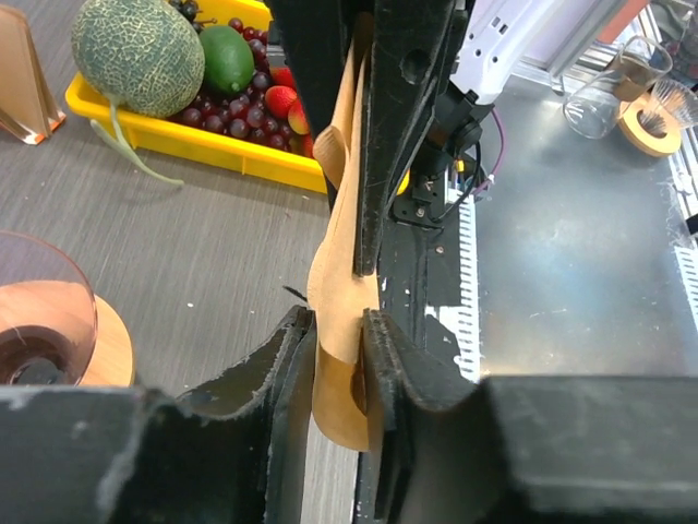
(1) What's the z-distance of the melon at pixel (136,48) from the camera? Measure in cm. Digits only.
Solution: 38.3
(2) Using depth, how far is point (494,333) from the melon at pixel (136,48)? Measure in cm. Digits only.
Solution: 47.2
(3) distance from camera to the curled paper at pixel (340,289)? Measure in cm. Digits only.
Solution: 14.4
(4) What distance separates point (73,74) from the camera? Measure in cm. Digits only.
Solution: 51.2
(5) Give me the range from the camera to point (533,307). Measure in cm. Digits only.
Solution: 53.4
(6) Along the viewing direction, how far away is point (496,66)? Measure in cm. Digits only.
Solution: 41.9
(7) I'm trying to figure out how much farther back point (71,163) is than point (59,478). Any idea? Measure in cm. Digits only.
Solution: 43.4
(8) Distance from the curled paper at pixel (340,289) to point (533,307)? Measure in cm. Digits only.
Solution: 45.6
